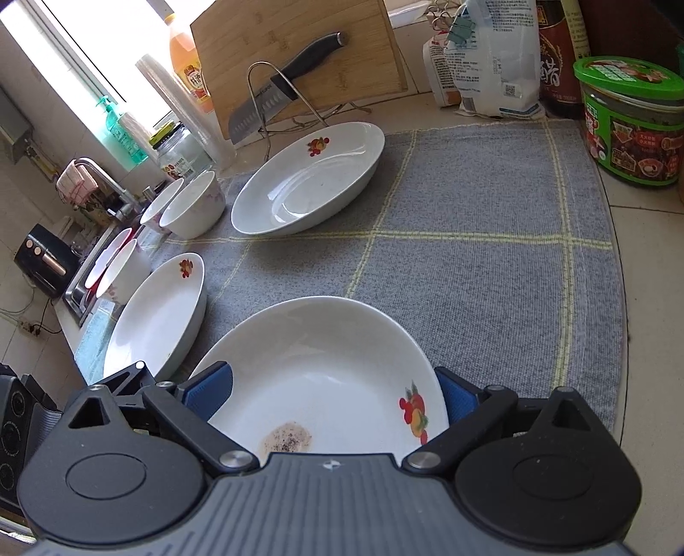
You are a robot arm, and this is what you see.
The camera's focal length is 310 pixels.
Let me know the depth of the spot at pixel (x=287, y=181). Its depth is about 36.8 cm.
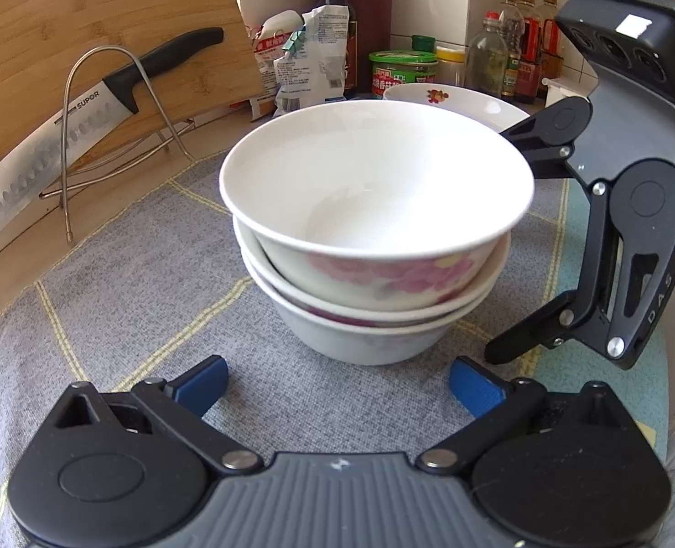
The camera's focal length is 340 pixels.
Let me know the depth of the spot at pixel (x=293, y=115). Its depth is about 14.2 cm.
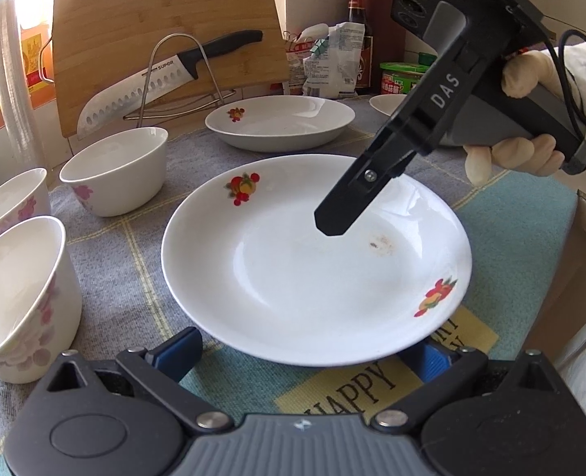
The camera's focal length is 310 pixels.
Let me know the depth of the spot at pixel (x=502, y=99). Its depth is about 13.9 cm.
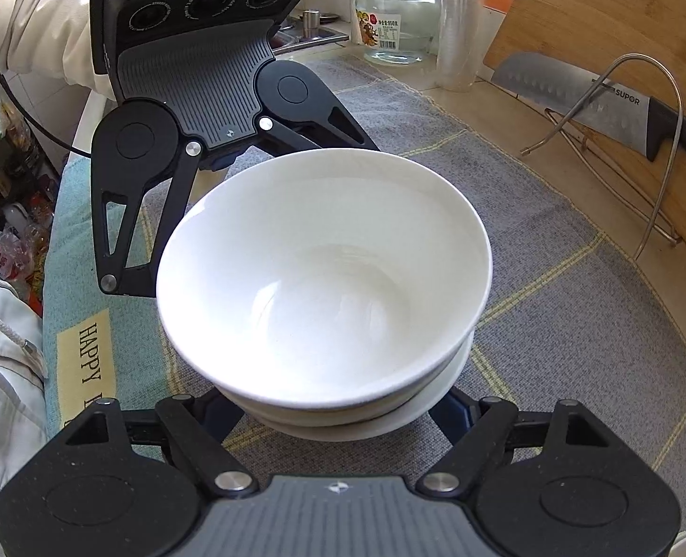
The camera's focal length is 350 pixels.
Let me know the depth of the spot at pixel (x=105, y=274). Its depth is about 12.1 cm.
